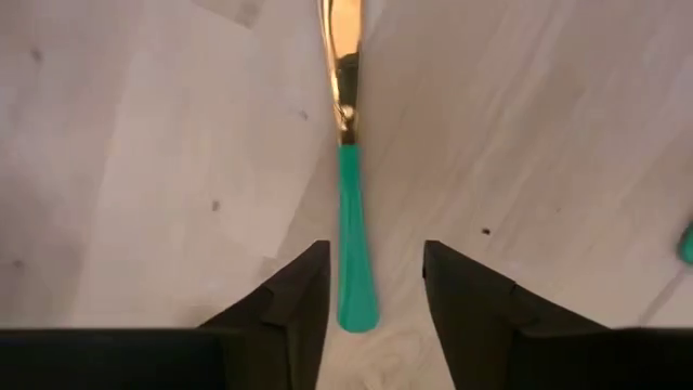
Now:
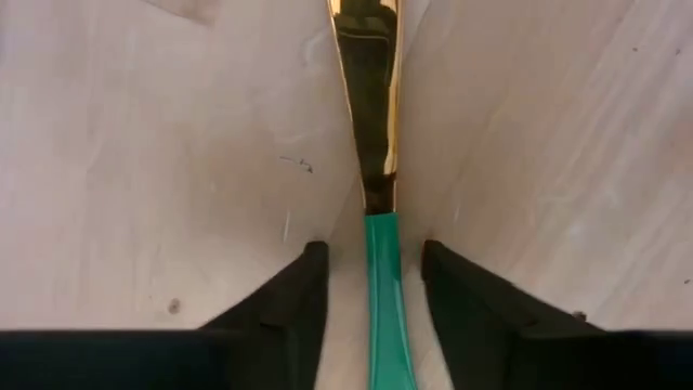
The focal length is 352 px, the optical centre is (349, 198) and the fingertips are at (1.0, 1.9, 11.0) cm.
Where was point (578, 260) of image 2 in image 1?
[481, 192]
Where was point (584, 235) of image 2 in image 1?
[485, 174]
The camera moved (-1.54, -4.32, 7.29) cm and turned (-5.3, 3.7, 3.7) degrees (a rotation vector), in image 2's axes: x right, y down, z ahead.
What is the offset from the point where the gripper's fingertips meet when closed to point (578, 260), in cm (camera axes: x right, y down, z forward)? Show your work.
In image 1: (481, 192)
Lens distortion: small
Without the rotation = (481, 192) rotated by (5.3, -3.7, -3.7) degrees = (455, 152)
Disparity in x = 455 − 578 = -123 px
Pixels from centre = 455 − 349 = 106 px
Depth = (focal length × move right − pixels from centre × move ahead) / disparity = (352 × (-1.54) − 106 × 7.29) / (-123) = (-542.08 − 772.74) / (-123) = -1314.82 / (-123) = 10.7 cm
Right of the camera = (x − centre x) × depth / focal length = (578 − 349) × 10.7 / 352 = 7.0 cm
Down from the camera = (y − centre y) × depth / focal length = (260 − 198) × 10.7 / 352 = 1.9 cm
From the fingertips = (right, down, depth) − fingertips = (7.0, 1.9, 10.7) − (1.0, 1.9, 11.0) = (6.0, 0.0, -0.3) cm
If I closed now, would that point be between the fingertips? no
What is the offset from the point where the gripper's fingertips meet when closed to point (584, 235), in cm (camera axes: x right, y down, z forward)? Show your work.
In image 1: (485, 174)
Lens distortion: small
Without the rotation = (485, 174) rotated by (5.3, -3.7, -3.7) degrees = (458, 134)
Disparity in x = 458 − 584 = -126 px
Pixels from centre = 458 − 349 = 109 px
Depth = (focal length × move right − pixels from centre × move ahead) / disparity = (352 × (-1.54) − 109 × 7.29) / (-126) = (-542.08 − 794.61) / (-126) = -1336.69 / (-126) = 10.6 cm
Right of the camera = (x − centre x) × depth / focal length = (584 − 349) × 10.6 / 352 = 7.1 cm
Down from the camera = (y − centre y) × depth / focal length = (235 − 198) × 10.6 / 352 = 1.1 cm
From the fingertips = (right, down, depth) − fingertips = (7.1, 1.1, 10.6) − (1.0, 1.9, 11.0) = (6.1, -0.8, -0.4) cm
If I closed now, would that point be between the fingertips? no
